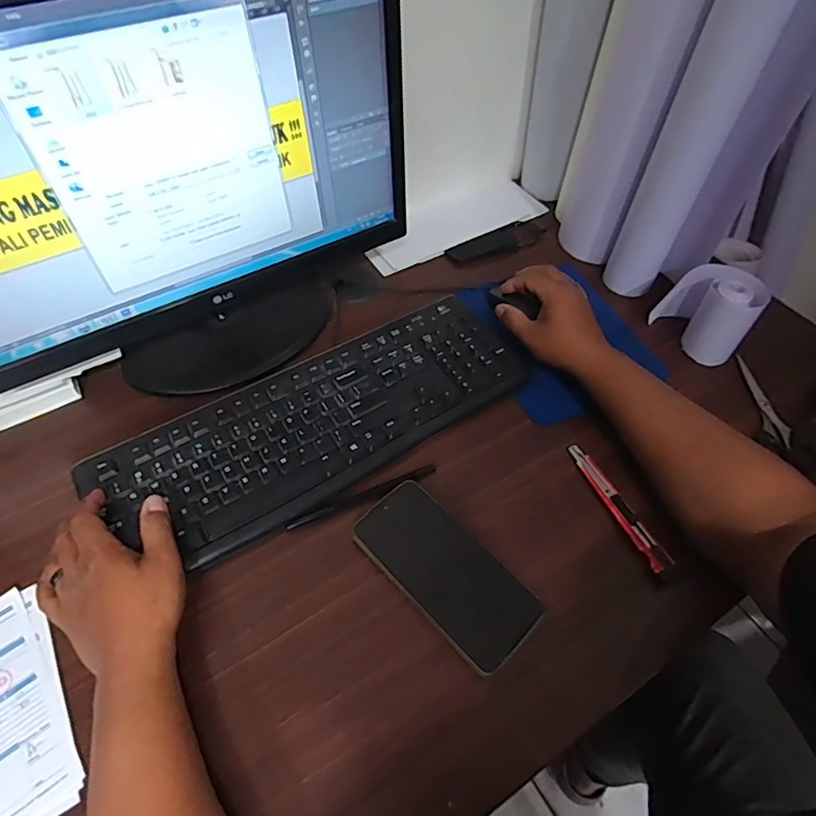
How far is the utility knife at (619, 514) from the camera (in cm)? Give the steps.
Edge pixels: (567, 447), (670, 574)
True size across the view ≈ 15.3 cm
Apparent size = √((670 - 567)² + (574 - 447)²) = 164 px
Focal length ≈ 520 px
Depth = focal length × true size / apparent size = 520 × 15.3 / 164 = 48.5 cm
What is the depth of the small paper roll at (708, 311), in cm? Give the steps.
Edge pixels: (753, 274), (687, 356)
True size across the view ≈ 11.9 cm
Apparent size = √((753 - 687)² + (356 - 274)²) = 105 px
Depth = focal length × true size / apparent size = 520 × 11.9 / 105 = 58.9 cm
